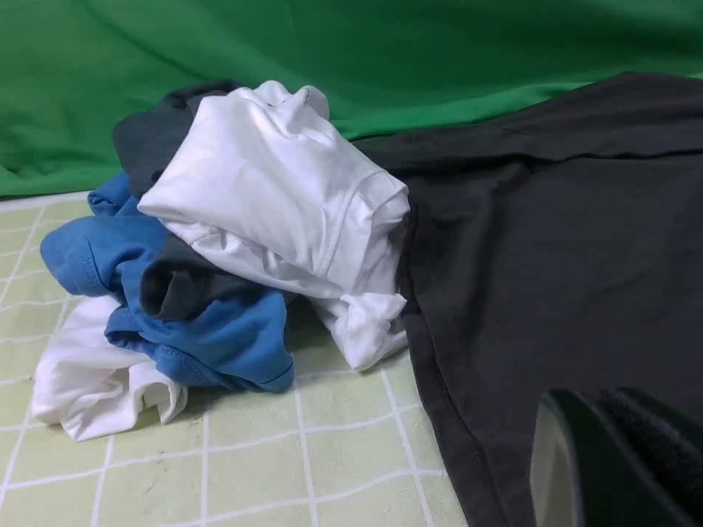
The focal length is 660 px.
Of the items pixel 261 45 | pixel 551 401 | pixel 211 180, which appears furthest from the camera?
pixel 261 45

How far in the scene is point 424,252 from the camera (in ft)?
1.397

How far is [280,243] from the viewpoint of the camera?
1.142 feet

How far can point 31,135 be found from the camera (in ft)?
1.957

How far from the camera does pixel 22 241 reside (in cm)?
50.8

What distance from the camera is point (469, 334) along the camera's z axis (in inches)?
14.67

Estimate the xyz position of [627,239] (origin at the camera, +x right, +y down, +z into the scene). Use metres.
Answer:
(0.180, -0.015, 0.439)

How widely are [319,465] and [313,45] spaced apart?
409 mm

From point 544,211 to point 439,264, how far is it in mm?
107

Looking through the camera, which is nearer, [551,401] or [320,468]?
[551,401]

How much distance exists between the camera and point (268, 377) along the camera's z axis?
33.6 centimetres

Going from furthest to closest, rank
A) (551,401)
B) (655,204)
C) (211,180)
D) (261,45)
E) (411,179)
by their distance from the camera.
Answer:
(261,45) → (411,179) → (655,204) → (211,180) → (551,401)

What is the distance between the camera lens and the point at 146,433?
328 millimetres

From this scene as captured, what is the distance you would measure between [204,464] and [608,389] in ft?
0.656

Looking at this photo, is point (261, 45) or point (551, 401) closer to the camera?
point (551, 401)

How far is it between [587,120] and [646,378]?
321 millimetres

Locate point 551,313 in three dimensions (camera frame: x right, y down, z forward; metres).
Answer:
(0.115, 0.029, 0.383)

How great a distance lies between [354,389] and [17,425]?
0.578 feet

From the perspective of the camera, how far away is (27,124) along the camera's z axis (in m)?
0.593

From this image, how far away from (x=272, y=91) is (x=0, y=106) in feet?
0.954

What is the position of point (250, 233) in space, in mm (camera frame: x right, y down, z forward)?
(-52, -15, 343)

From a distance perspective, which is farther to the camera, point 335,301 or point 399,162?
point 399,162

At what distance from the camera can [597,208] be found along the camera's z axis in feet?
1.558
